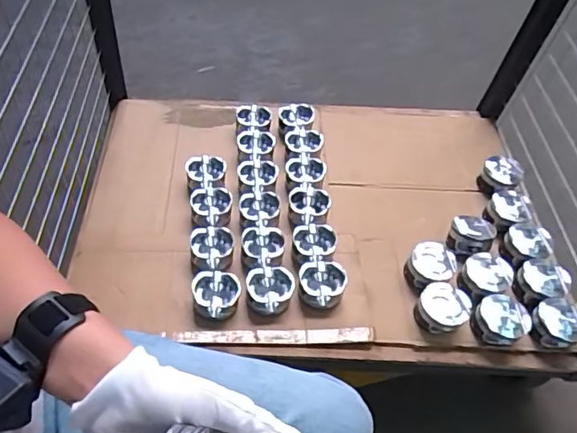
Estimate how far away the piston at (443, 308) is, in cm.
93.6
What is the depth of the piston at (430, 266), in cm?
97.5
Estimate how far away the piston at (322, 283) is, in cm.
94.3
